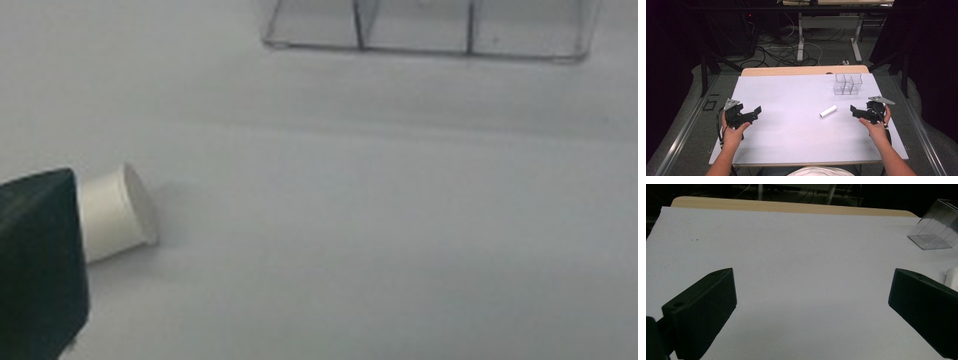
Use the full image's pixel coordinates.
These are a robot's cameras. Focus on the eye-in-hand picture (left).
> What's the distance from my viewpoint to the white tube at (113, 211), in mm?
191 mm
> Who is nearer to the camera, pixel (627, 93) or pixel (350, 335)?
pixel (350, 335)
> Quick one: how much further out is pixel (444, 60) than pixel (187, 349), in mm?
55 mm
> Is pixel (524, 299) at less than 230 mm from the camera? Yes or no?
yes
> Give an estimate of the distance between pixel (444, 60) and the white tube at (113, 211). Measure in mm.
132 mm
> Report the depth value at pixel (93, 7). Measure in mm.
295 mm
